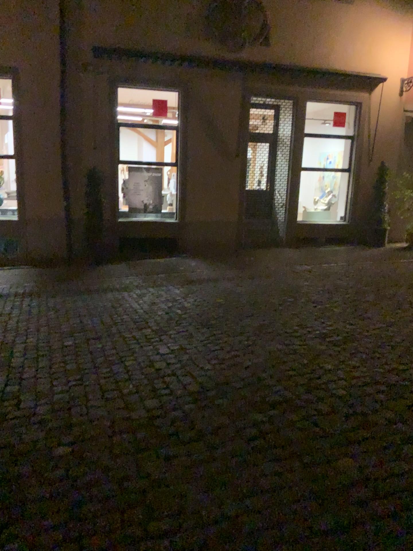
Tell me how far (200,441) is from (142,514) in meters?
0.71

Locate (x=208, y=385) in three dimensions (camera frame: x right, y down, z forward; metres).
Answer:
(0.02, 0.95, 3.73)

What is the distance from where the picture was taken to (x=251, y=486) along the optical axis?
7.89 feet

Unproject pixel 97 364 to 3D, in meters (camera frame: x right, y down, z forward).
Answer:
(-1.01, 0.88, 4.25)

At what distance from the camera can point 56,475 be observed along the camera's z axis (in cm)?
255

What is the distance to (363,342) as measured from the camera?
15.4 ft

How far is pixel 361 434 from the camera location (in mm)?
2889

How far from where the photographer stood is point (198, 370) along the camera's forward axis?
13.3ft

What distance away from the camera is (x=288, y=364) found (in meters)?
4.17

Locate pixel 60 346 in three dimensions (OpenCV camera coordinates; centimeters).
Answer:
(-150, 80, 472)

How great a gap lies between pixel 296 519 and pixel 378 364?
225cm

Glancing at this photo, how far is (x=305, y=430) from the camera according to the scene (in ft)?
9.70

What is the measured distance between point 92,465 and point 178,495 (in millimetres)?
595

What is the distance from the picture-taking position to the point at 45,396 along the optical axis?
357 cm

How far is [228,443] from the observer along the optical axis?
9.28 feet
